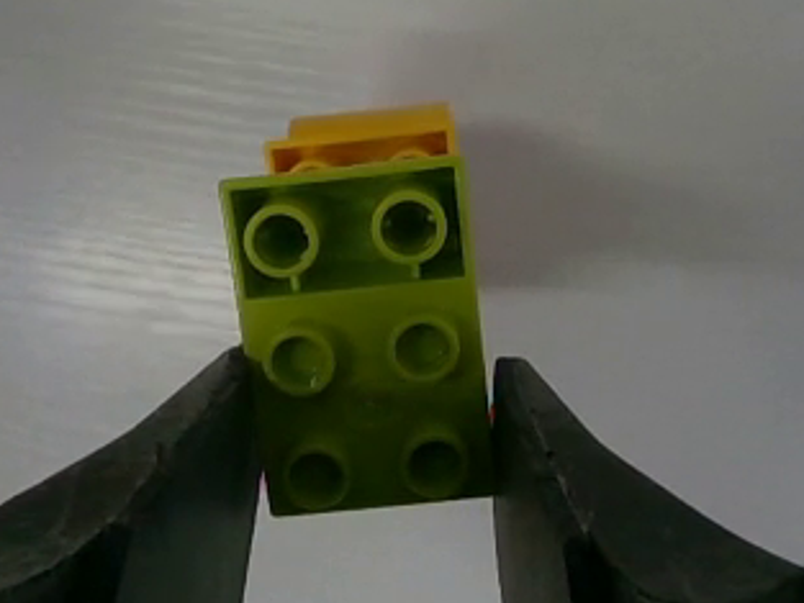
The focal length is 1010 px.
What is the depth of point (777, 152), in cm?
24.3
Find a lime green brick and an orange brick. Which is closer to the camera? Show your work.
Lime green brick: at (363, 329), depth ≈ 13.0 cm
Orange brick: at (368, 127), depth ≈ 16.0 cm
Compare the depths: 13.0 < 16.0
Closer to the camera: lime green brick
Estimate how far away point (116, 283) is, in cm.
26.7
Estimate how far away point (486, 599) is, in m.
0.277
